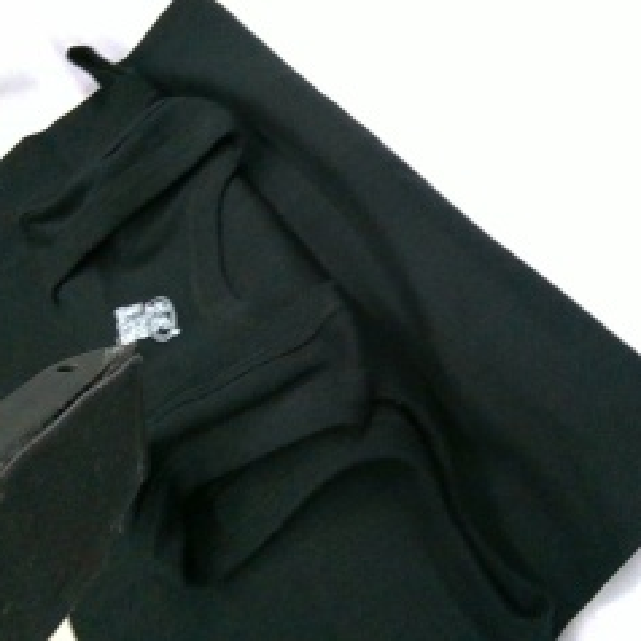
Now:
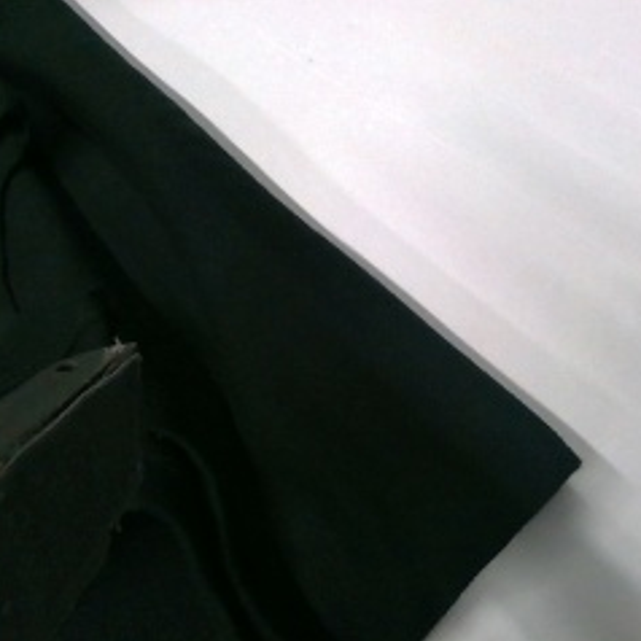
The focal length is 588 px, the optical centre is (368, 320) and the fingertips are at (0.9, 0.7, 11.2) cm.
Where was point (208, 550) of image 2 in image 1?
[441, 493]
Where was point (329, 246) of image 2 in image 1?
[521, 261]
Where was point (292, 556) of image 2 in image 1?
[498, 505]
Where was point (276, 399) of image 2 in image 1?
[480, 381]
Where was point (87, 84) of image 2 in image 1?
[283, 109]
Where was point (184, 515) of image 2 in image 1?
[426, 463]
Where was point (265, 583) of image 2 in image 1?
[481, 523]
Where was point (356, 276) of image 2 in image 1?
[547, 287]
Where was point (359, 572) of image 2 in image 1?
[557, 521]
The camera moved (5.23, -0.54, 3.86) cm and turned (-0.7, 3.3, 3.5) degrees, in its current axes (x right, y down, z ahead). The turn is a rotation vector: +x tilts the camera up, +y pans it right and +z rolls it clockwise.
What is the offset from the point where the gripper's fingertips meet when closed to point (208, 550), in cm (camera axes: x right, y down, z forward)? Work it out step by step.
Match in image 1: (441, 493)
Lens distortion: small
Without the rotation = (441, 493) rotated by (0.7, -3.3, -3.5) degrees = (417, 481)
Shift in x = 417 - 208 = 209 px
Pixels from centre = 417 - 368 = 49 px
Depth = (focal length · move right - pixels from centre · move ahead) / shift = (588 · 5.23 - 49 · 3.86) / 209 = (3075.24 - 189.14) / 209 = 2886.1 / 209 = 13.8 cm
Right of the camera = (x - centre x) · depth / focal length = (208 - 368) · 13.8 / 588 = -3.8 cm
Down from the camera = (y - centre y) · depth / focal length = (550 - 320) · 13.8 / 588 = 5.4 cm
From the fingertips = (right, down, depth) - fingertips = (-3.8, 5.4, 13.8) - (0.9, 0.7, 11.2) = (-4.7, 4.7, 2.6) cm
Between the fingers? no
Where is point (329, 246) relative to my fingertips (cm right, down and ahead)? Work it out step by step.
Match in image 1: (521, 261)
Lens distortion: small
Without the rotation = (521, 261) rotated by (0.7, -3.3, -3.5) degrees = (482, 246)
Shift in x = 482 - 329 = 153 px
Pixels from centre = 482 - 368 = 114 px
Depth = (focal length · move right - pixels from centre · move ahead) / shift = (588 · 5.23 - 114 · 3.86) / 153 = (3075.24 - 440.04) / 153 = 2635.2 / 153 = 17.2 cm
Right of the camera = (x - centre x) · depth / focal length = (329 - 368) · 17.2 / 588 = -1.1 cm
Down from the camera = (y - centre y) · depth / focal length = (246 - 320) · 17.2 / 588 = -2.2 cm
From the fingertips = (right, down, depth) - fingertips = (-1.1, -2.2, 17.2) - (0.9, 0.7, 11.2) = (-2.0, -2.9, 6.0) cm
Between the fingers? no
